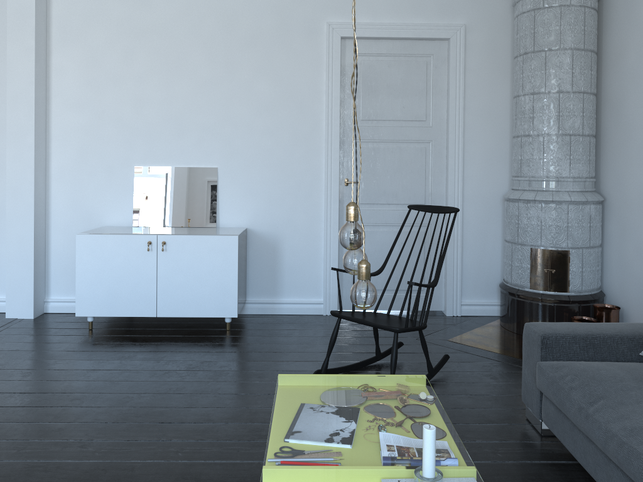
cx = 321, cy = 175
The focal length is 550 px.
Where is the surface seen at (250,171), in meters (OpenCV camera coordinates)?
(-0.60, -0.03, 4.67)

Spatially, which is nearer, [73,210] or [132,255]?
[132,255]

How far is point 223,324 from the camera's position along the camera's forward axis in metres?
4.37

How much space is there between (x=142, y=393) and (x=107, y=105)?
8.37 ft

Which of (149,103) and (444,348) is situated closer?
(444,348)

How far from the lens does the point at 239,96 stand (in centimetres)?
466

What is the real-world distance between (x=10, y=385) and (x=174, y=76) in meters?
2.58

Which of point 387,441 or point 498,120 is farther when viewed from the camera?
point 387,441

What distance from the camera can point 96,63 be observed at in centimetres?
464

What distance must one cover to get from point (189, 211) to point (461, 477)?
312 inches

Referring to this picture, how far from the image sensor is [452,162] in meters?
4.67

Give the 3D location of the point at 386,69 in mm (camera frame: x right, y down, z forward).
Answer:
(557, -901, 4735)

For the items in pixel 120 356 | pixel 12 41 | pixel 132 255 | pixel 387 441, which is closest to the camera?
pixel 120 356

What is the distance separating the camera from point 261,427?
264 cm

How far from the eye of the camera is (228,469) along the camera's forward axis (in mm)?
2264

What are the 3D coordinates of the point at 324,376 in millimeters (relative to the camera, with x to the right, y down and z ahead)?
(57, 3351, 9180)

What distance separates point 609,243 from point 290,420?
6.41 meters

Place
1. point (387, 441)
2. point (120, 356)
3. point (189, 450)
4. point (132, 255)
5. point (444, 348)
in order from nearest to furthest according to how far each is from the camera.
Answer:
1. point (189, 450)
2. point (120, 356)
3. point (444, 348)
4. point (132, 255)
5. point (387, 441)

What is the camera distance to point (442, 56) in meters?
4.74

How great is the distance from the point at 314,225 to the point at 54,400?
2354 mm

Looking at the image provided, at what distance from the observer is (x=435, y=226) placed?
3.58 m

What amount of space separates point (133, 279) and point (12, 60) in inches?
80.1

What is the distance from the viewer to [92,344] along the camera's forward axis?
383cm
